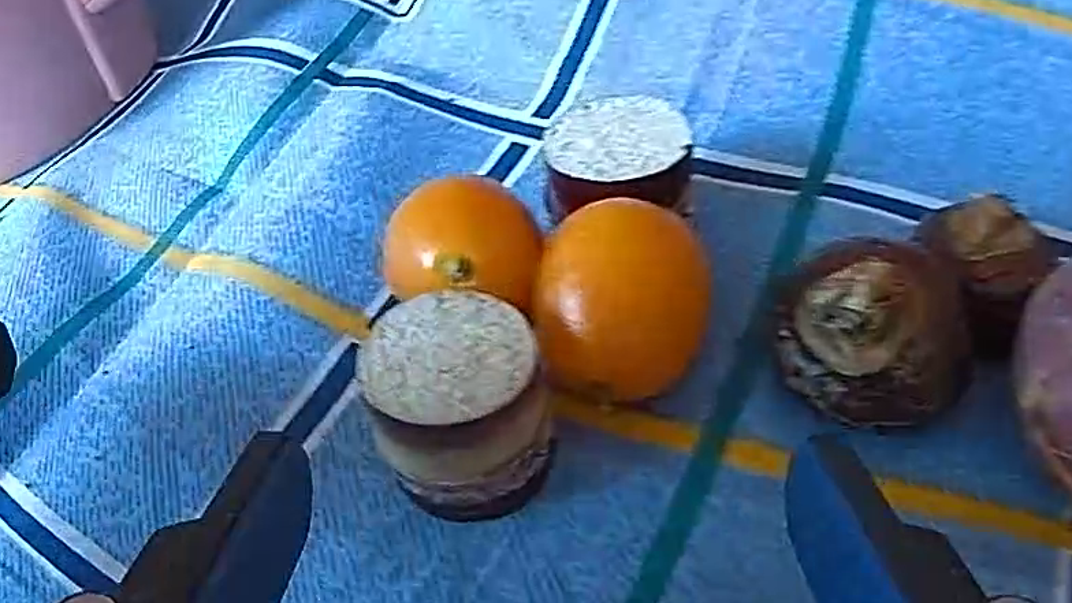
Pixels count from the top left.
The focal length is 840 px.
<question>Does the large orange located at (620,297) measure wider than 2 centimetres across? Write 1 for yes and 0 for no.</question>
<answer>1</answer>
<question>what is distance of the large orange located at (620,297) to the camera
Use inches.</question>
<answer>6.0</answer>
